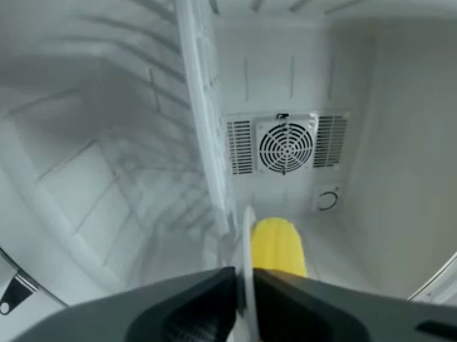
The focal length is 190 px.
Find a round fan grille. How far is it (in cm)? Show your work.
Position in the image: (286, 147)
Edge pixels: (260, 158), (311, 136)
Apparent size = √((311 − 260)² + (158 − 136)²) = 56 px
Real size ≈ 8.1 cm
Depth = focal length × real size ÷ apparent size = 190 × 8.1 ÷ 56 = 27.5 cm
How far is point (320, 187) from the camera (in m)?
0.330
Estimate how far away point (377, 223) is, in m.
0.262
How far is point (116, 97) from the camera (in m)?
0.212
